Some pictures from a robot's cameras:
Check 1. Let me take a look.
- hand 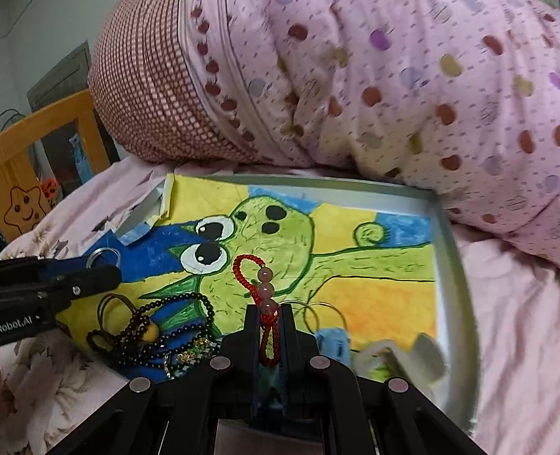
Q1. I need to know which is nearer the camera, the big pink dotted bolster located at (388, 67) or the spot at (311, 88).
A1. the big pink dotted bolster located at (388, 67)

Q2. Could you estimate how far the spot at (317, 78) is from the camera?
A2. 8.6 inches

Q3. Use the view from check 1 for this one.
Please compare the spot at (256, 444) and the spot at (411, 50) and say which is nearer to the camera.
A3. the spot at (256, 444)

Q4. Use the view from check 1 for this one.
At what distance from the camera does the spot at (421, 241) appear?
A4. 9.6 inches

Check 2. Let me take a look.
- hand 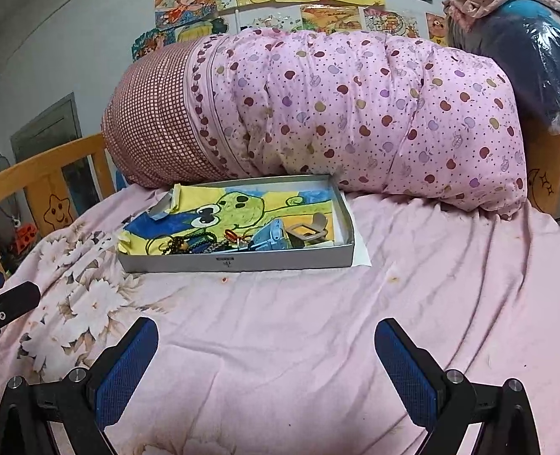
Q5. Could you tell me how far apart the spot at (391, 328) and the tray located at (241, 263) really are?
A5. 9.8 inches

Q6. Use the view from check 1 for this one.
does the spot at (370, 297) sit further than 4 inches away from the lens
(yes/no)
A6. yes

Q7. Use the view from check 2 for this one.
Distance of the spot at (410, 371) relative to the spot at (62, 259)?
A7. 22.1 inches

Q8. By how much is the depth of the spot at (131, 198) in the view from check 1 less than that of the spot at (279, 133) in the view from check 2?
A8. 3.6 inches

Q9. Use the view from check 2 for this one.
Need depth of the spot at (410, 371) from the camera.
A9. 2.8 inches

